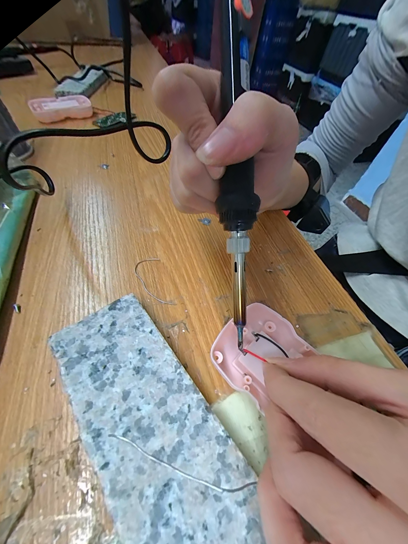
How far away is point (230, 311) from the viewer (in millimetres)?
157

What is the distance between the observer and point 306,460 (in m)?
0.07

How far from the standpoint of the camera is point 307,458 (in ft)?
0.24

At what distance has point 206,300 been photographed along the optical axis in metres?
0.16

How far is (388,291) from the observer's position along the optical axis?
21.7cm

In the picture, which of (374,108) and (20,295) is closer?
(20,295)

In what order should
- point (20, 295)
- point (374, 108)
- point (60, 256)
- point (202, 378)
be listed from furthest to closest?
point (374, 108), point (60, 256), point (20, 295), point (202, 378)

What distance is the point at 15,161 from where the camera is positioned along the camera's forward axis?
21.0 centimetres

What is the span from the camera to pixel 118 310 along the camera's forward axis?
5.33 inches

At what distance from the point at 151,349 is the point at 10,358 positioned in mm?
90

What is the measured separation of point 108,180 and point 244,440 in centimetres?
28.0

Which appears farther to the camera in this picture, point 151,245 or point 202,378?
point 151,245

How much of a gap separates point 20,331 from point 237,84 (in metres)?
0.19

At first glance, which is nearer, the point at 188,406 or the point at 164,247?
the point at 188,406

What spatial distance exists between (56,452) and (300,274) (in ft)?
0.66

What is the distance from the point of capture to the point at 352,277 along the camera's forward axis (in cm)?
23.9

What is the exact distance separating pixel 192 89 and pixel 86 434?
0.16 m

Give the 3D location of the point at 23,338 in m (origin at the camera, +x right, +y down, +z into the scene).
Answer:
(-0.119, 0.044, 0.135)

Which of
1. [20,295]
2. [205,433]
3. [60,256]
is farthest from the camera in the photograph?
[60,256]

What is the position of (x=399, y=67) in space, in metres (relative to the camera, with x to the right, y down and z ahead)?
(0.168, -0.176, 0.175)

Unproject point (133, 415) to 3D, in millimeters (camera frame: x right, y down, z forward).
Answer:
(-35, 72, 102)

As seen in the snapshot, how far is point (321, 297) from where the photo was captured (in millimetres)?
170
